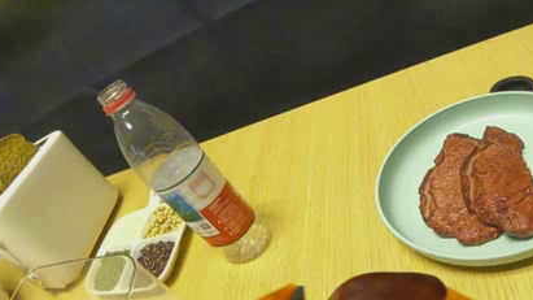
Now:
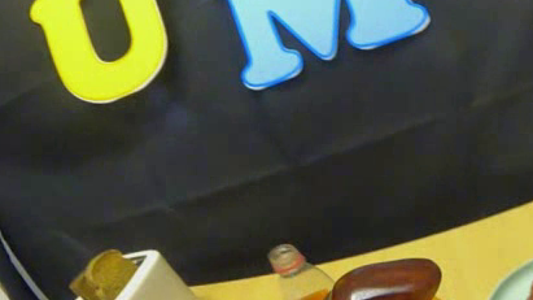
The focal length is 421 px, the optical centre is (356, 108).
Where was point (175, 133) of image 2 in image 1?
[85, 12]
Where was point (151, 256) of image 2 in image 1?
[52, 137]
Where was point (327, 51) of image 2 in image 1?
out of view
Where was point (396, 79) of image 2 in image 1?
out of view
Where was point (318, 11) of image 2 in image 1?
out of view
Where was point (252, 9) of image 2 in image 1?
out of view
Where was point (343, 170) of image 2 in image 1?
[251, 28]
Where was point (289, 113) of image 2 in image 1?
out of view
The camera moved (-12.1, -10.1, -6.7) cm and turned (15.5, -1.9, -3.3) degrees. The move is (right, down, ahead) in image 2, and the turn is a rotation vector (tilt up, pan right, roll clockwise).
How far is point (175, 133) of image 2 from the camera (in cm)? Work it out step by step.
Same point in image 1: (85, 12)
Lens distortion: too large to triangulate
Depth ≈ 75.4 cm
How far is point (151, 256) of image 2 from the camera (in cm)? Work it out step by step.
Same point in image 1: (52, 137)
Lens distortion: too large to triangulate
Depth ≈ 55.5 cm
